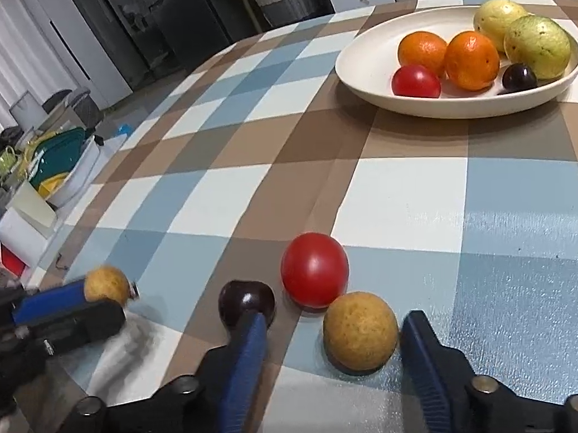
Looking at the red tomato at x=314, y=268, how wide is it? No need to be exact. Tell me briefly.
Measured across, the red tomato at x=314, y=268 comes to 3 centimeters.

How much is the distance from the red tomato at x=314, y=268 to the plate at x=367, y=64? No need to be exact. Answer in a sentence.
Taking depth into account, the red tomato at x=314, y=268 and the plate at x=367, y=64 are 21 centimeters apart.

Of the red tomato at x=314, y=268 and the plate at x=367, y=64, which is a longer way from the camera? Answer in a sentence.
Of the red tomato at x=314, y=268 and the plate at x=367, y=64, the camera is farther from the plate.

